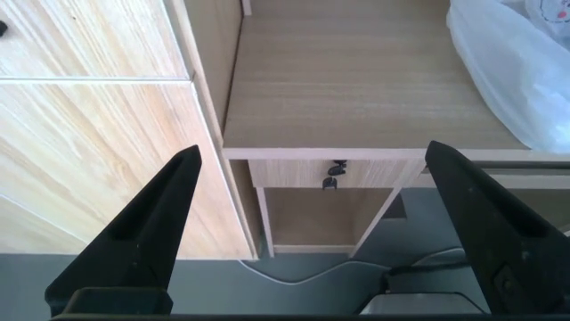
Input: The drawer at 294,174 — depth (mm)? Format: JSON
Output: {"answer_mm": 492}
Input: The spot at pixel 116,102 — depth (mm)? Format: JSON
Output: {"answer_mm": 352}
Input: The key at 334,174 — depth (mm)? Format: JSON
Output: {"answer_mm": 459}
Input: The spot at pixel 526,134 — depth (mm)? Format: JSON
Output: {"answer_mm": 399}
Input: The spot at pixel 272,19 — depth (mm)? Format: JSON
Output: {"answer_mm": 586}
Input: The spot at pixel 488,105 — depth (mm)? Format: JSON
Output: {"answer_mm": 443}
